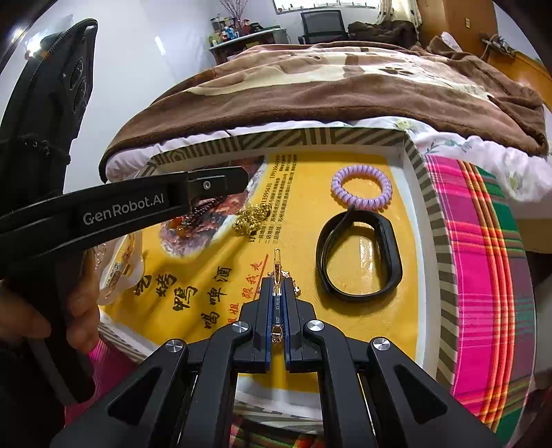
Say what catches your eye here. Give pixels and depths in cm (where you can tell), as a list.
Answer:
- gold clip (276, 276)
- yellow tray (419, 221): 13.7 cm

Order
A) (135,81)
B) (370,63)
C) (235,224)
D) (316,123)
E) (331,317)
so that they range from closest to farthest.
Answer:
(331,317), (235,224), (316,123), (370,63), (135,81)

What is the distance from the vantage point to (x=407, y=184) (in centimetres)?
16.4

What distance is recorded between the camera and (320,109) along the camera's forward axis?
370 millimetres

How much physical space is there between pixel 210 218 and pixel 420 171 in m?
0.190

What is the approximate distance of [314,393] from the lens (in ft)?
0.313

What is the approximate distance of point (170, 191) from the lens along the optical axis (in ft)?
0.256

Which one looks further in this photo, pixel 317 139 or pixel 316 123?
pixel 316 123

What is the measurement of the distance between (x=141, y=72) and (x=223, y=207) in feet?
5.524

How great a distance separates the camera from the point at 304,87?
1.565ft

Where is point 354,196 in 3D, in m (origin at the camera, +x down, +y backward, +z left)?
(-0.028, -0.159, -0.064)

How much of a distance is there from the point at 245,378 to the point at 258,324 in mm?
60

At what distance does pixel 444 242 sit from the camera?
3.82 inches

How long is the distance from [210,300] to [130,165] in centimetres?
53.7

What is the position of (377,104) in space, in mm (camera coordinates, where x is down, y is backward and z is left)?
(-268, -349, -218)

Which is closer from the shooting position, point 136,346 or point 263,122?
point 136,346

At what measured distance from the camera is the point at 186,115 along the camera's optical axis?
1.661 ft

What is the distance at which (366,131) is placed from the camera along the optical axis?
175 millimetres
